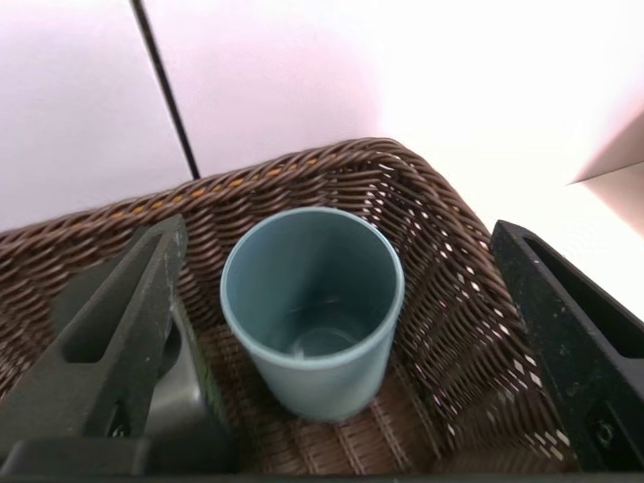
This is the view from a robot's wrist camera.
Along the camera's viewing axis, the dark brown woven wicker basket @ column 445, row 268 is 219 mm out.
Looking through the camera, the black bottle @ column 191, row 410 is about 153 mm away.
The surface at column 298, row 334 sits 272 mm from the camera.
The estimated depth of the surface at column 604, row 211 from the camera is 351 mm.
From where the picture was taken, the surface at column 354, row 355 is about 155 mm away.
